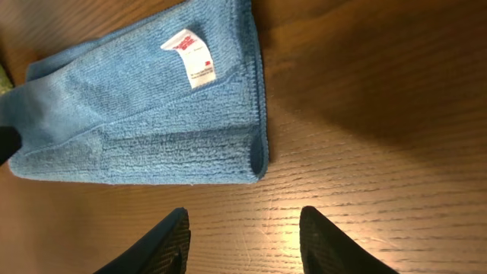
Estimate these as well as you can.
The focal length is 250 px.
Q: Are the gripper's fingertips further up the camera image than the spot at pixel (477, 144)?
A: No.
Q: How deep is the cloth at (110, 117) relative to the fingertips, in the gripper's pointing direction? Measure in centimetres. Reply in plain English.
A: The remaining forward travel before the fingers are even with the cloth at (110, 117) is 11.5 cm.
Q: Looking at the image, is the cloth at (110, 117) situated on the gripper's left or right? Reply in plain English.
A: To line up with the cloth at (110, 117), the gripper must shift left.
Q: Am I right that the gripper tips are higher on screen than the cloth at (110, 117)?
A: No.
